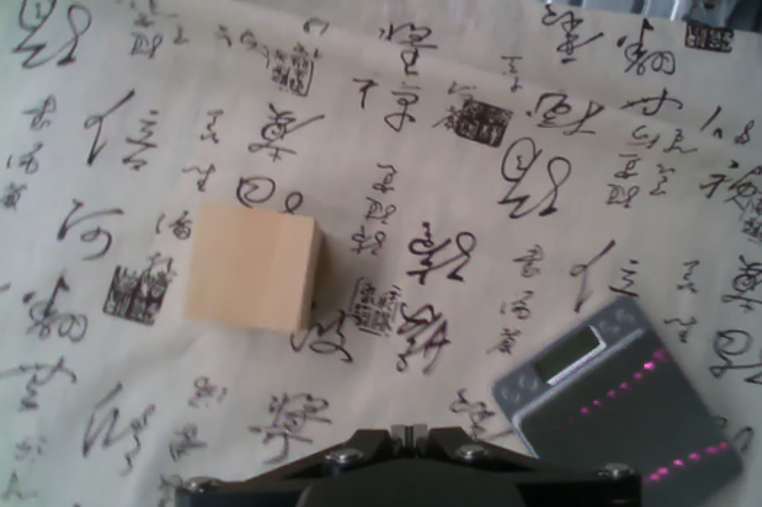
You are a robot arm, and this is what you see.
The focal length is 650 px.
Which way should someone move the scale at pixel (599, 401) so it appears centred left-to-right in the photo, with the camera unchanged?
left
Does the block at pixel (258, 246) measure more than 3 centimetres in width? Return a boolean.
true
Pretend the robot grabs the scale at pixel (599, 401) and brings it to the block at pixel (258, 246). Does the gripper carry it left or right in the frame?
left
